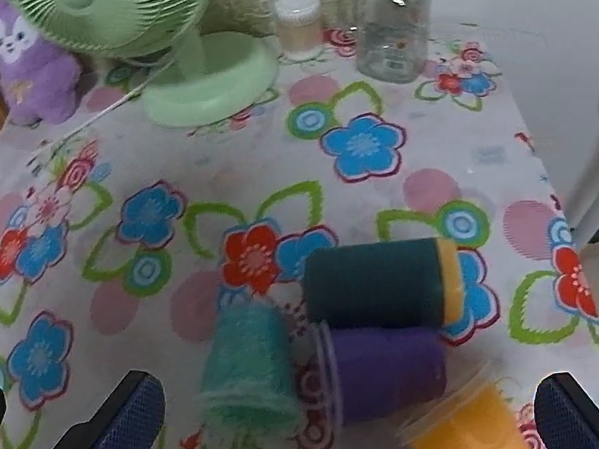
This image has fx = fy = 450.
Q1. A vertical partition drawn in the image halfway between the orange cup located at (470, 439) and the purple cup located at (372, 373) splits the picture in two. Which part holds the purple cup located at (372, 373): right or left?
A1. left

Q2. If the gripper is at the image centre, which way, left or right, must it move in the image to get away from the orange cup located at (470, 439)?
A2. left

